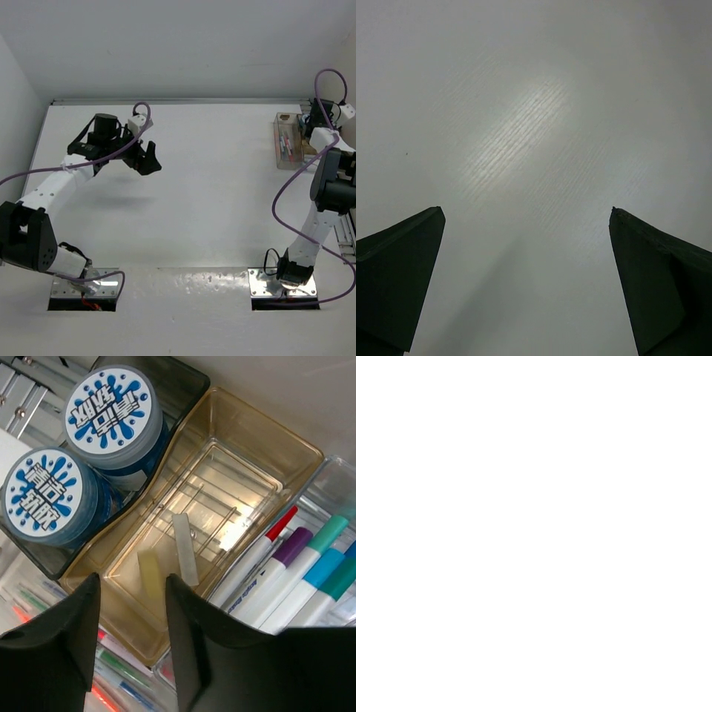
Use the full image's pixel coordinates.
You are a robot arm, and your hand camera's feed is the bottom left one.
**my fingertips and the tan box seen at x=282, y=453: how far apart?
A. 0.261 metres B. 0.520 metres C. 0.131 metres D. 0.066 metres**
C.

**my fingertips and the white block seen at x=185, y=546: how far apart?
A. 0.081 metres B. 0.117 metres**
A.

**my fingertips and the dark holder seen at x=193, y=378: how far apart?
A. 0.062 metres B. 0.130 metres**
B.

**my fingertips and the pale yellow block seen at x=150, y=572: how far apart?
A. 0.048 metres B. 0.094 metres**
B.

